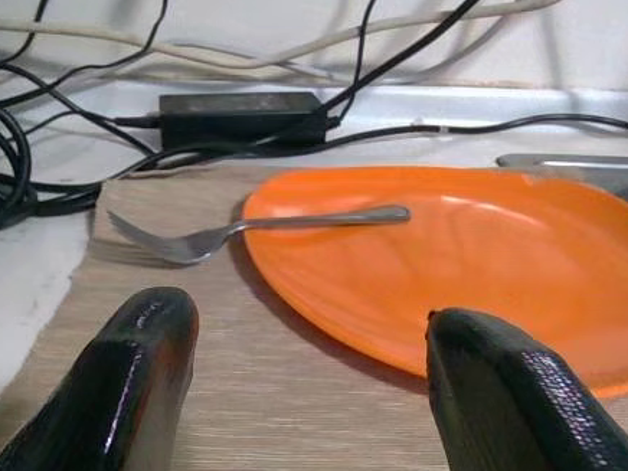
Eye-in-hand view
| the surface at 304,295 depth estimate (m) | 0.276 |
| distance from camera to the surface at 186,136 (m) | 0.450 |
| sensor-to-surface at 173,365 distance (m) | 0.084 |
| measured distance the surface at 66,245 to the surface at 304,295 (m) | 0.147 |
| nearer the camera, the surface at 283,404 or the surface at 66,245 | surface at 283,404 |
| estimated depth of the surface at 540,71 (m) | 0.544 |
| the surface at 428,234 camera distance (m) | 0.353 |
